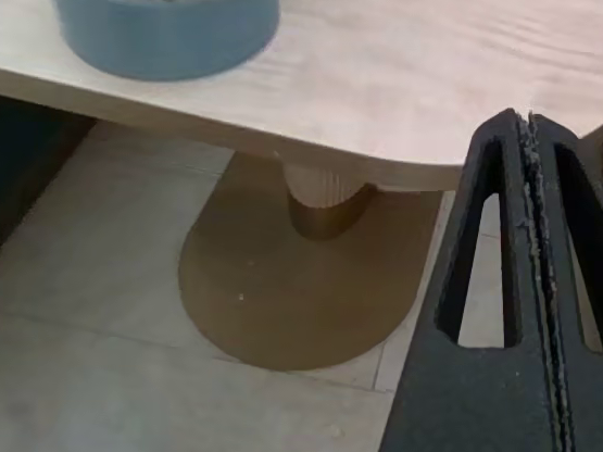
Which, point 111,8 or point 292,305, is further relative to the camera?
point 292,305

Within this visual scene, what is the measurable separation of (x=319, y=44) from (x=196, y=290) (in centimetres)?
76.4

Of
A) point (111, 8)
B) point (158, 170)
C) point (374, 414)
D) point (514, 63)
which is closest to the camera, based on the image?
point (111, 8)

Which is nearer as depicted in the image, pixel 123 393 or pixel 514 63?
pixel 514 63

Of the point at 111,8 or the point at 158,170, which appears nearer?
the point at 111,8

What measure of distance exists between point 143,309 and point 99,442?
195 mm

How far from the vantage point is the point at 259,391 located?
101.9 centimetres

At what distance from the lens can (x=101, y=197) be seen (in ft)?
4.075

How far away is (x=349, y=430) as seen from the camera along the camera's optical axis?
979 millimetres

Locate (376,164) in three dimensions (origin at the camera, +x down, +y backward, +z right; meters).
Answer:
(-0.031, -0.348, 0.038)

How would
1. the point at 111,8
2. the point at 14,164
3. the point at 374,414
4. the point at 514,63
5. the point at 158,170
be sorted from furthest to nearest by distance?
the point at 158,170 → the point at 14,164 → the point at 374,414 → the point at 514,63 → the point at 111,8

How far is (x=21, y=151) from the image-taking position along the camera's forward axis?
1129mm

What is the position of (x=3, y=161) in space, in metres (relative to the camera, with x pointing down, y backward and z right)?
(-0.096, -1.099, -0.411)

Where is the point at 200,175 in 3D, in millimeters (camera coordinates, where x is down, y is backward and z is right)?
(-89, -1261, -164)

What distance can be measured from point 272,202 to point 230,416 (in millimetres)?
366

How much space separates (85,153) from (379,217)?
525 millimetres

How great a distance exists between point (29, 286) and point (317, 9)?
0.853 meters

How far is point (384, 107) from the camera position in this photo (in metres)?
0.368

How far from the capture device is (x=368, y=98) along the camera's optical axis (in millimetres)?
373

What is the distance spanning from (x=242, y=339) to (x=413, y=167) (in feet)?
2.485

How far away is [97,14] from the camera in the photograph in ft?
1.156

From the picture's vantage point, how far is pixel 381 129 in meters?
0.357

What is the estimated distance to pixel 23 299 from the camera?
1131 mm
